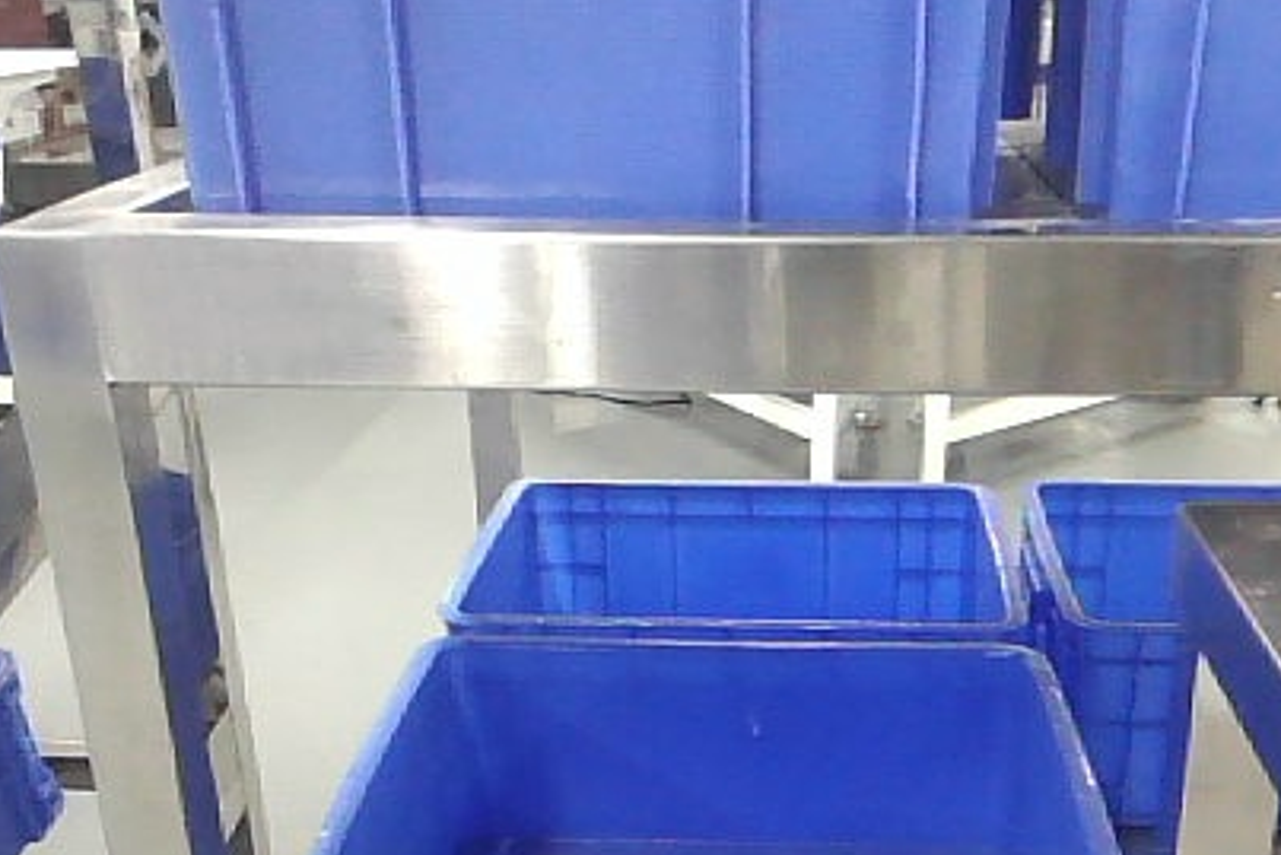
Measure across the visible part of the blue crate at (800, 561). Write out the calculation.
True size ≈ 39.1 cm
Edges: (472, 558), (1012, 563)
Size in pixels = sqrt((1012 - 472)^2 + (563 - 558)^2) = 540 px
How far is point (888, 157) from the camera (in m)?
0.600
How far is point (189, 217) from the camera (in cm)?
59.8
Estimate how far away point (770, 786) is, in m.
1.023
